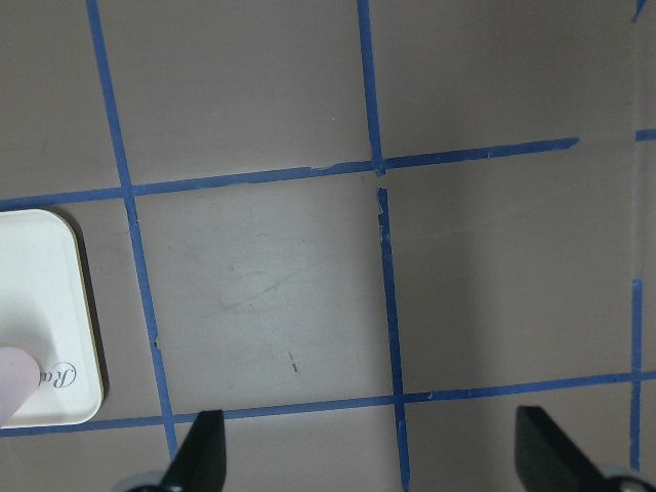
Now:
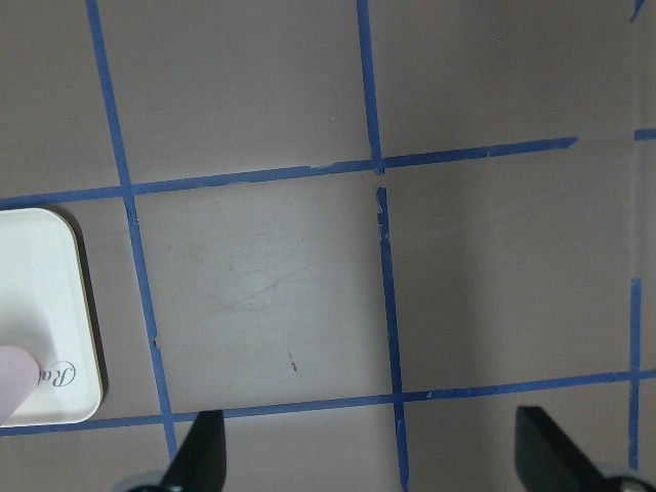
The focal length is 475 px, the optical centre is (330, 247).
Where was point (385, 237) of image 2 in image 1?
[386, 238]
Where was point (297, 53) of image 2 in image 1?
[298, 54]
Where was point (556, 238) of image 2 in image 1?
[557, 239]
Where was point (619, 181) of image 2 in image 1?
[620, 182]
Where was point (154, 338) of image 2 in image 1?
[155, 339]
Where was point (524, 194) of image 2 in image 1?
[525, 195]
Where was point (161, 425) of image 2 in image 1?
[162, 426]
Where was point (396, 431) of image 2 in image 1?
[397, 432]
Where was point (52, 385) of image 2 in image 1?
[53, 387]
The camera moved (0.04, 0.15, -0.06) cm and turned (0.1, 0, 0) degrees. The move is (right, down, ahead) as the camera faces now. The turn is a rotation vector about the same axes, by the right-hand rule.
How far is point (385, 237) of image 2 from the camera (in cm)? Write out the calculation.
In image 1: (386, 238)
Lens distortion: small
Corrected for the turn = (386, 238) rotated by (-0.1, 0, 0) degrees = (386, 239)
Disparity in y = 239 - 237 = 2 px, too small to triangulate
Depth by eye: about 45.9 cm
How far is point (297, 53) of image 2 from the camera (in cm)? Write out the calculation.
In image 1: (298, 54)
Lens distortion: small
Corrected for the turn = (298, 54) rotated by (-0.1, 0, 0) degrees = (298, 55)
Disparity in y = 55 - 53 = 2 px, too small to triangulate
Depth by eye: about 42.9 cm
